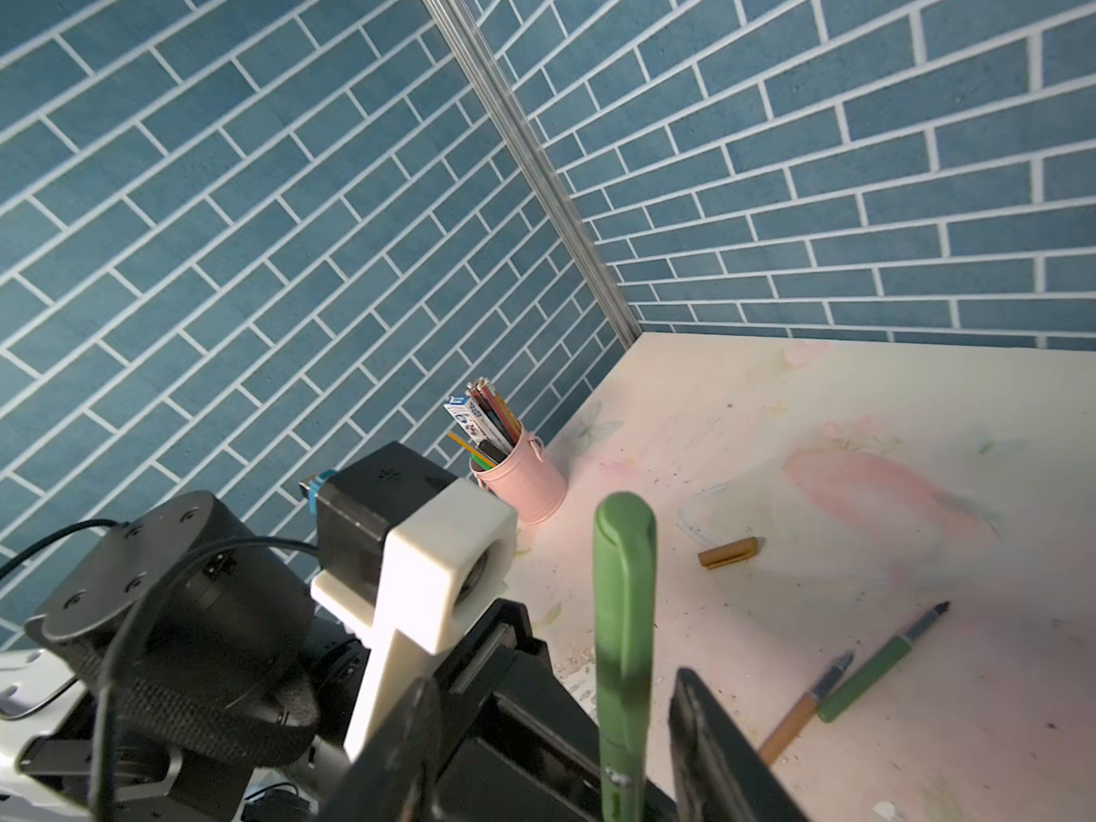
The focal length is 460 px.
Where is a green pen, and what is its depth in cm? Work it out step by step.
Location: (890, 654)
Opposite edges: (820, 718), (946, 602)
Span in the image = sqrt((946 - 820)**2 + (718 - 602)**2) = 171 px
Physical span ~ 12.4 cm
Depth = focal length * physical span / span in the image = 460 * 12.4 / 171 = 33.4 cm
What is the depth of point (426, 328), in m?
0.706
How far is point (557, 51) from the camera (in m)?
0.581
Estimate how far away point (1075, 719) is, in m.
0.275
